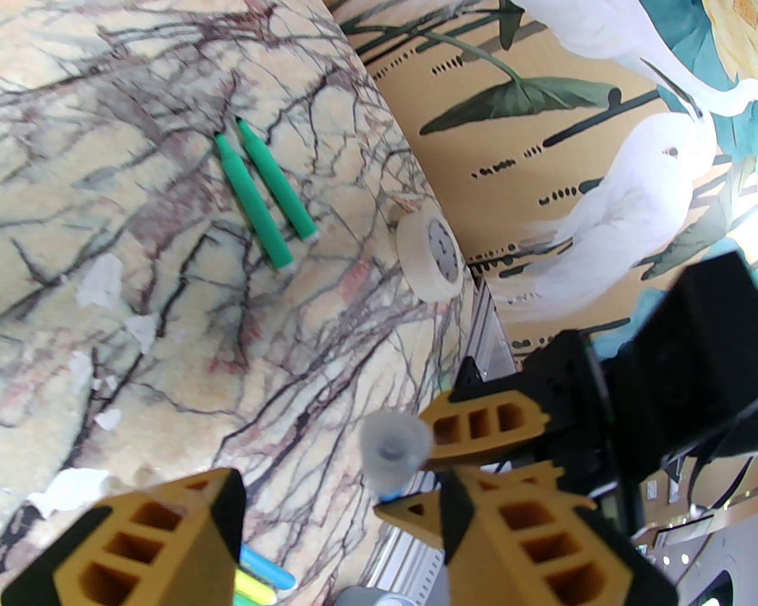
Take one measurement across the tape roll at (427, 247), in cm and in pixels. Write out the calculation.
Real size ≈ 11.1 cm
Edges: (415, 212), (444, 299)
Size in pixels = √((444 − 415)² + (299 − 212)²) = 92 px
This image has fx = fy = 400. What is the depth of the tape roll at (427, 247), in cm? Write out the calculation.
Depth = focal length × real size / size in pixels = 400 × 11.1 / 92 = 48.3 cm
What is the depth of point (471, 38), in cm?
50.2
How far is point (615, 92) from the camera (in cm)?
44.4
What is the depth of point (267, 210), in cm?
28.6
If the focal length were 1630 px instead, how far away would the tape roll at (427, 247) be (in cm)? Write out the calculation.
Depth = focal length × real size / size in pixels = 1630 × 11.1 / 92 = 196.7 cm
